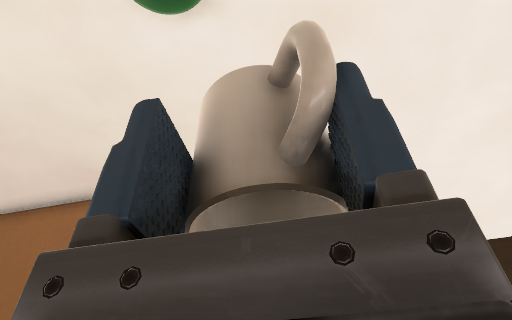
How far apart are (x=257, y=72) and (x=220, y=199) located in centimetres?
6.8

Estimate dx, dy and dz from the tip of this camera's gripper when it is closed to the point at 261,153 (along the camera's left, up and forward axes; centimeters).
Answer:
(-0.4, -1.4, -1.4)

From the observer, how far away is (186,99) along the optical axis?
51.7 centimetres

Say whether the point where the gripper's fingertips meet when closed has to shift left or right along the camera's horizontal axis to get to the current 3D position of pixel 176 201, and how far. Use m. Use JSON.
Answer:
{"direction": "left", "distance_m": 0.028}

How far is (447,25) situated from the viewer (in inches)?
17.56

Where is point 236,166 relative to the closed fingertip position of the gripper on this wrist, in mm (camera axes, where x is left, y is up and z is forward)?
(5, -19, -15)

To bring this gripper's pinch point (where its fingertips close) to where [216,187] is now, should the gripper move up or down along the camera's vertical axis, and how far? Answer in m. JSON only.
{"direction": "down", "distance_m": 0.026}

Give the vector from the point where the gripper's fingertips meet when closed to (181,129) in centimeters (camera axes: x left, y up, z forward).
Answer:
(12.9, 3.7, 43.6)

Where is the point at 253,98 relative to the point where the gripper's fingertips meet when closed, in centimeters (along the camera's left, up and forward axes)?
(-0.1, 1.0, 0.8)

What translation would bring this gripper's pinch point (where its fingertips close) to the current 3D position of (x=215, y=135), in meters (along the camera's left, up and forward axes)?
(0.015, -0.006, 0.002)

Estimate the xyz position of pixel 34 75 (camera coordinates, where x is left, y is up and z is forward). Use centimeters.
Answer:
(32.1, 12.2, 46.8)

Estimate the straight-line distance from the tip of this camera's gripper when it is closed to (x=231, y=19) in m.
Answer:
0.34

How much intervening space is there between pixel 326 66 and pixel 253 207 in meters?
0.10

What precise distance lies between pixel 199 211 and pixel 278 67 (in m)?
0.07

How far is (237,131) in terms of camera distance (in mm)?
127

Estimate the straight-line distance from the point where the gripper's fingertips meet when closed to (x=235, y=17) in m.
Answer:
0.34

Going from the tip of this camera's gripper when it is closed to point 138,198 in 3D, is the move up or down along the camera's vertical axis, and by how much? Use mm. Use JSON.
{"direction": "down", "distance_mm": 28}

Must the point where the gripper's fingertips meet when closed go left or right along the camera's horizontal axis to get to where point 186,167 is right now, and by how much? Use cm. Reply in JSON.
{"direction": "left", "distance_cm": 2.7}

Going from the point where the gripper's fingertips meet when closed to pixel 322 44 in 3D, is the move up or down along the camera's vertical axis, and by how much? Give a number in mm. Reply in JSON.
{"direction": "up", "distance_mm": 19}

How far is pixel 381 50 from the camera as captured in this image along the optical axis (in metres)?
0.47
